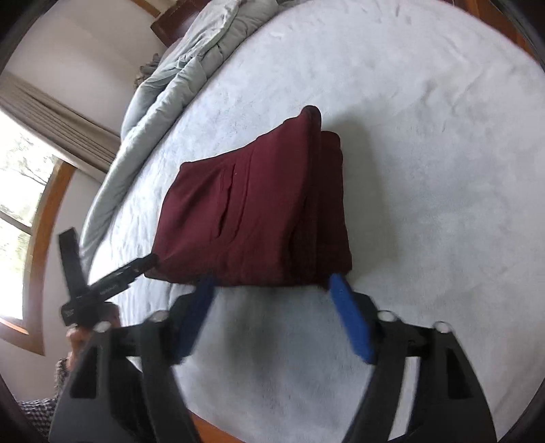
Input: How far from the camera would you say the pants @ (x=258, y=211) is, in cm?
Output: 19.1 cm
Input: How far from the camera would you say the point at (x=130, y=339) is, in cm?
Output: 6.6 cm
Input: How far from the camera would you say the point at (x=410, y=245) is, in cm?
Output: 16.0 cm
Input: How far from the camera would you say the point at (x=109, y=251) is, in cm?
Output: 59.5 cm
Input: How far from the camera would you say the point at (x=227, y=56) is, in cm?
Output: 73.0 cm
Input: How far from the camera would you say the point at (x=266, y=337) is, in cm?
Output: 20.7 cm
